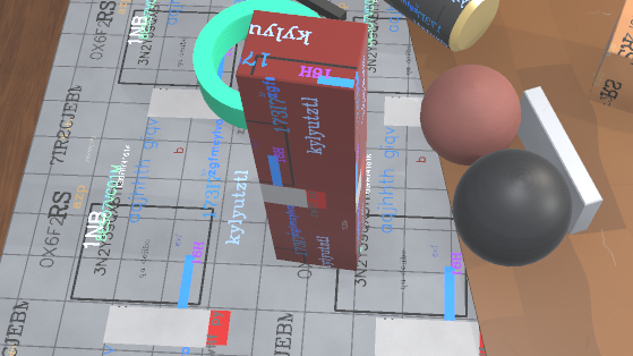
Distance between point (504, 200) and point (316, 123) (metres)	0.142 m
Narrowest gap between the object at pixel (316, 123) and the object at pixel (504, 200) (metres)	0.055 m
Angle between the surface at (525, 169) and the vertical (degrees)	78°
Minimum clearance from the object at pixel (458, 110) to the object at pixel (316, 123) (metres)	0.059 m
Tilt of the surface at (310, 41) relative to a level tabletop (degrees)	0°
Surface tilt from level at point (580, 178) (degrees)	1°
